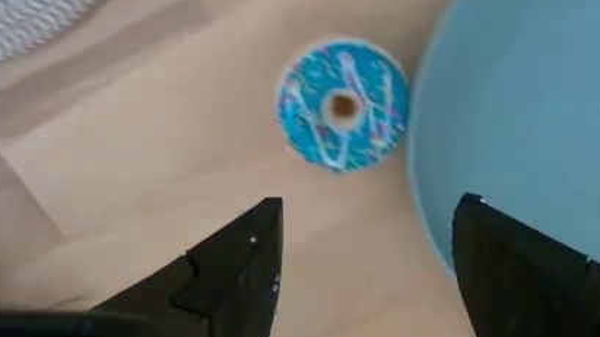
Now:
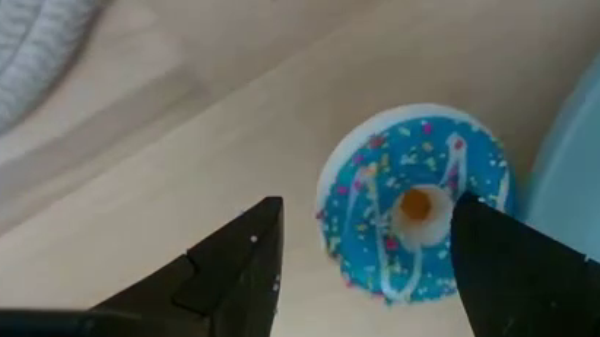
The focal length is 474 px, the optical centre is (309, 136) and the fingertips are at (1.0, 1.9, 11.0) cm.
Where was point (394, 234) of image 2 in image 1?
[325, 125]
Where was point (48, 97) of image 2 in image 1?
[96, 10]
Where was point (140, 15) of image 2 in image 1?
out of view
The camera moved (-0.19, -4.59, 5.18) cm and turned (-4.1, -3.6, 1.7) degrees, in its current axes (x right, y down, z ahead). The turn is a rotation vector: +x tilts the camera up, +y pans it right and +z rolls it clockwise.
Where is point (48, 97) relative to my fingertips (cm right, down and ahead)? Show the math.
Match in image 1: (96, 10)
Lens distortion: small
Without the rotation = (96, 10) rotated by (4.1, 3.6, -1.7) degrees = (123, -17)
Disparity in y = -17 - 97 = -114 px
Pixels from centre = -17 - 136 = -153 px
Depth = (focal length * move down - pixels from centre * move ahead) / disparity = (474 * (-4.59) - (-153) * 5.18) / (-114) = (-2175.66 - (-792.54)) / (-114) = -1383.12 / (-114) = 12.1 cm
Right of the camera = (x - centre x) * depth / focal length = (48 - 309) * 12.1 / 474 = -6.7 cm
Down from the camera = (y - centre y) * depth / focal length = (97 - 136) * 12.1 / 474 = -1.0 cm
From the fingertips = (right, down, depth) - fingertips = (-6.7, -1.0, 12.1) - (1.0, 1.9, 11.0) = (-7.7, -2.9, 1.1) cm
Between the fingers? no
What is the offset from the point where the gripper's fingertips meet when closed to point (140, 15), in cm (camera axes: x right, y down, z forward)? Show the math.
Match in image 1: out of view, so can't triangulate
Estimated depth: about 11.5 cm
Right of the camera = (x - centre x) * depth / focal length = (140 - 309) * 11.5 / 474 = -4.1 cm
Down from the camera = (y - centre y) * depth / focal length = (15 - 136) * 11.5 / 474 = -2.9 cm
From the fingertips = (right, down, depth) - fingertips = (-4.1, -2.9, 11.5) - (1.0, 1.9, 11.0) = (-5.1, -4.8, 0.5) cm
Between the fingers? no
